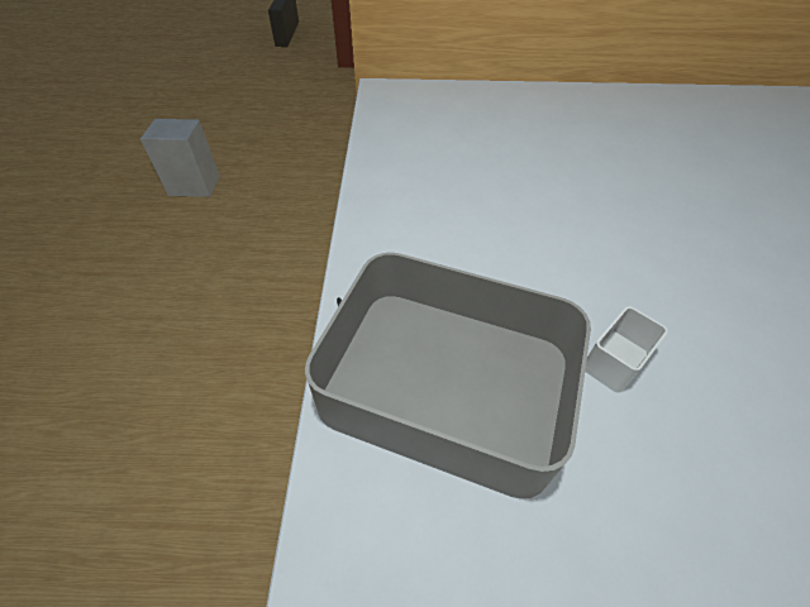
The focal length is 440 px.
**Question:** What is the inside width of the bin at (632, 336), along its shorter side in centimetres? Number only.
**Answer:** 4.6

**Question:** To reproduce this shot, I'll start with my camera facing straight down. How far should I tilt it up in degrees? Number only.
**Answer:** 39

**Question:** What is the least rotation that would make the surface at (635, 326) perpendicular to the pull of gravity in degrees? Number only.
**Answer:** 90

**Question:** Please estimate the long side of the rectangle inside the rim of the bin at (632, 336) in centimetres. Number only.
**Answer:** 7.4

